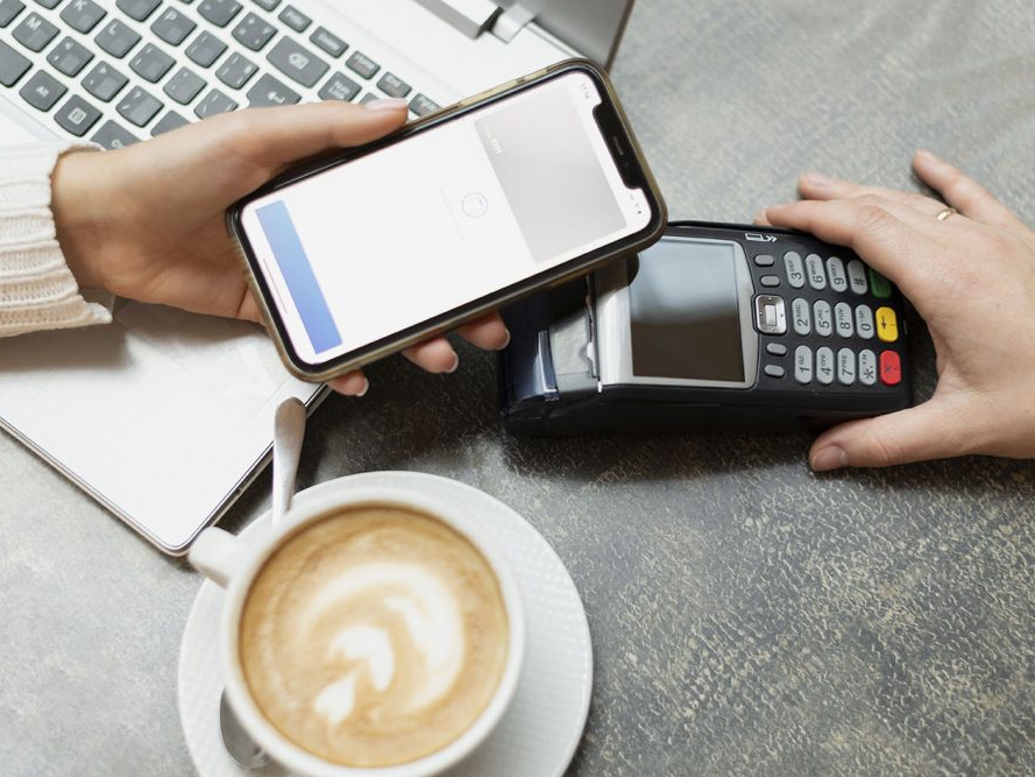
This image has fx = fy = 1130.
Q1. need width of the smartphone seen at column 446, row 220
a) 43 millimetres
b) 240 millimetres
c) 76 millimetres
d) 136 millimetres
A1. c

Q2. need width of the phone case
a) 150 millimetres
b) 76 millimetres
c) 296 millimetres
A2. b

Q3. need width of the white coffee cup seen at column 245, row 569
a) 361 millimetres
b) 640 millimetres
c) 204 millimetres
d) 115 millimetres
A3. d

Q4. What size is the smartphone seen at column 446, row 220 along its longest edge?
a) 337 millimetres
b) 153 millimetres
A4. b

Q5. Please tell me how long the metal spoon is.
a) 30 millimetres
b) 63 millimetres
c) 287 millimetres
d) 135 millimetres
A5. d

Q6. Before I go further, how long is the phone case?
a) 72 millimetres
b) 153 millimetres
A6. b

